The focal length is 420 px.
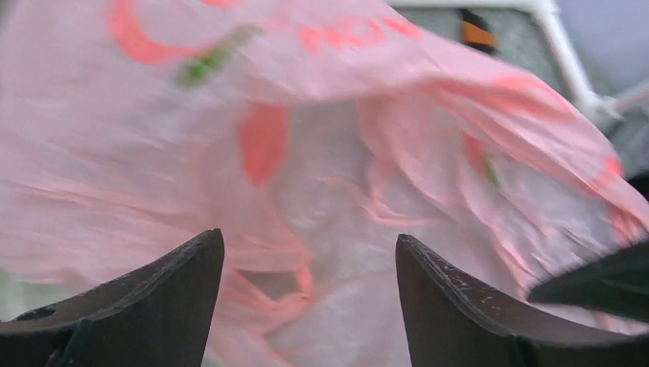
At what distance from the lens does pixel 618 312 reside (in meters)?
0.227

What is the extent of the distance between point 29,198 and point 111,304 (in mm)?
217

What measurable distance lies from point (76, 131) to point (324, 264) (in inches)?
7.47

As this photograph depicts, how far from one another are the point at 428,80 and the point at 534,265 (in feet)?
0.424

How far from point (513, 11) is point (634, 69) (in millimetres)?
222

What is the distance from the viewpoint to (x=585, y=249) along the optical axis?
0.226 m

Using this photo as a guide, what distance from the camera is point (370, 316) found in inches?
12.08

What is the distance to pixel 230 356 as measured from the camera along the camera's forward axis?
0.284 metres

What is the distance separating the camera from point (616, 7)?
0.620 metres

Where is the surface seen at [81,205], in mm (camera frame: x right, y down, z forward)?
(-150, 14, 254)

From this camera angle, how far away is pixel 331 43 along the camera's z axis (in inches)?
8.26

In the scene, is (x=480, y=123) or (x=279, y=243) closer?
(x=480, y=123)

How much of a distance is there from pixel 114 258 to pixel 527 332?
25.5 cm

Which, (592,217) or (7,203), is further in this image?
(7,203)

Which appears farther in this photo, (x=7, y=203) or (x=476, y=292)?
(x=7, y=203)

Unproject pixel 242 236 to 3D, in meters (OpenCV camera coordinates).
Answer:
(-0.059, 0.038, 0.295)

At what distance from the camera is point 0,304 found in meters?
0.255

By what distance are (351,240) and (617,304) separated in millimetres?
173

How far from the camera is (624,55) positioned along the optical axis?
2.093ft

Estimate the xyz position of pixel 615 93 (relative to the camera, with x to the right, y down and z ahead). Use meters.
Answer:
(0.463, -0.143, 0.652)

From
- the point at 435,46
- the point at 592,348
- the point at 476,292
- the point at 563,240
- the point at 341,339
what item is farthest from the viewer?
the point at 341,339

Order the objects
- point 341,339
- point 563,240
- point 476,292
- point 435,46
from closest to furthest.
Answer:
point 476,292
point 435,46
point 563,240
point 341,339

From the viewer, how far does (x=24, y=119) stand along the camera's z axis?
0.820ft
